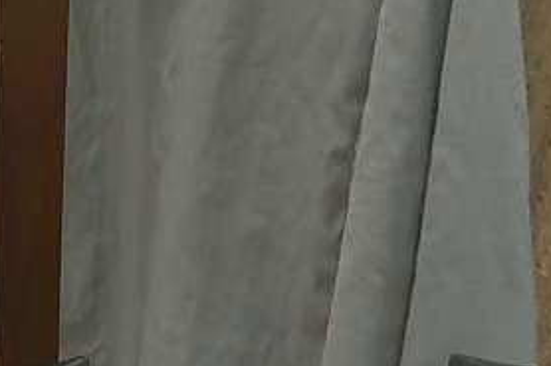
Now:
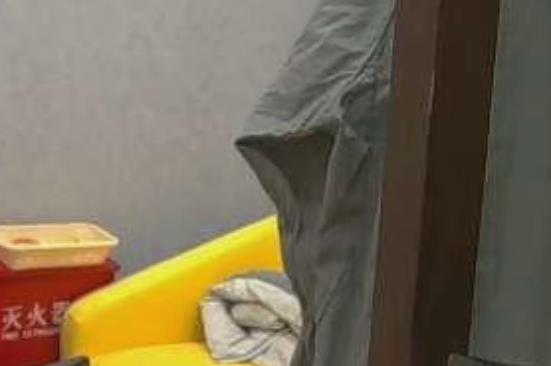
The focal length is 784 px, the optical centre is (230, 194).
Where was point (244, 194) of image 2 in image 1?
hidden
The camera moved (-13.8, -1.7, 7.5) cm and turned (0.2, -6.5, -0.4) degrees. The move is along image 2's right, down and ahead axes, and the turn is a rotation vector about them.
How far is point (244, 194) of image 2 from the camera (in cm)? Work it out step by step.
In image 1: hidden, so can't triangulate
Depth ≈ 208.0 cm
